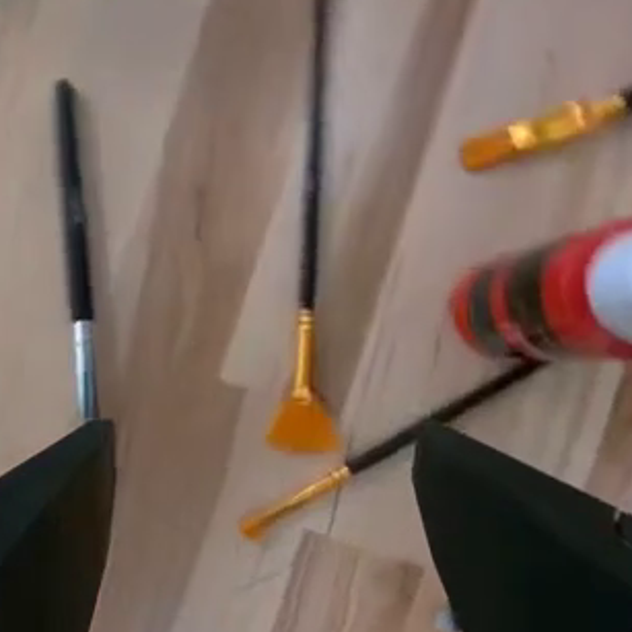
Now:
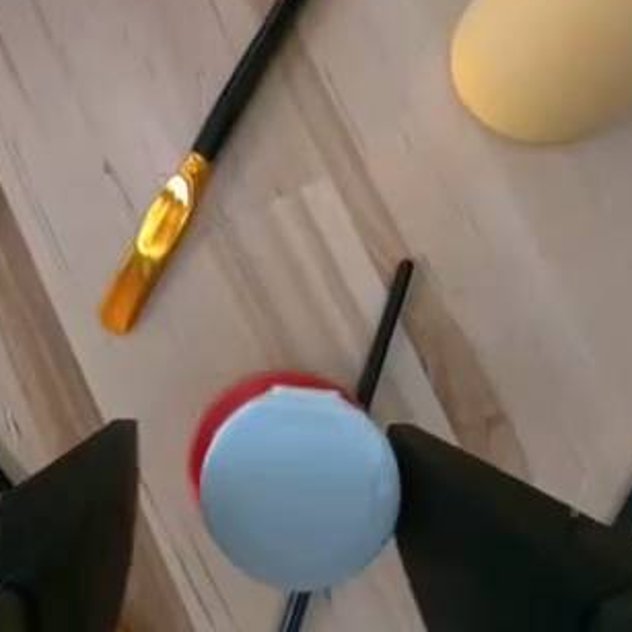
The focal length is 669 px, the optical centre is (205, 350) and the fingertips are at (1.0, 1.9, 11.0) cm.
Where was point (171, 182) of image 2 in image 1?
[586, 104]
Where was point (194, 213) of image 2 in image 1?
[571, 141]
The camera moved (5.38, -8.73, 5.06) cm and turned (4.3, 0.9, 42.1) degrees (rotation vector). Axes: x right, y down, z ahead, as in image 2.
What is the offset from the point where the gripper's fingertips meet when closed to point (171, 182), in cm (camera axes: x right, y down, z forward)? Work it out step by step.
Match in image 1: (586, 104)
Lens distortion: small
With the camera's turn undone = (586, 104) rotated by (-4.3, -0.9, -42.1) degrees = (326, -21)
Disparity in y = -21 - 182 = -203 px
Pixels from centre = -21 - 350 = -371 px
Depth = (focal length * move down - pixels from centre * move ahead) / disparity = (669 * (-8.73) - (-371) * 5.06) / (-203) = (-5840.37 - (-1877.26)) / (-203) = -3963.11 / (-203) = 19.5 cm
Right of the camera = (x - centre x) * depth / focal length = (171 - 205) * 19.5 / 669 = -1.0 cm
Down from the camera = (y - centre y) * depth / focal length = (182 - 350) * 19.5 / 669 = -4.9 cm
From the fingertips = (right, down, depth) - fingertips = (-1.0, -4.9, 19.5) - (1.0, 1.9, 11.0) = (-2.0, -6.8, 8.5) cm
Between the fingers? no
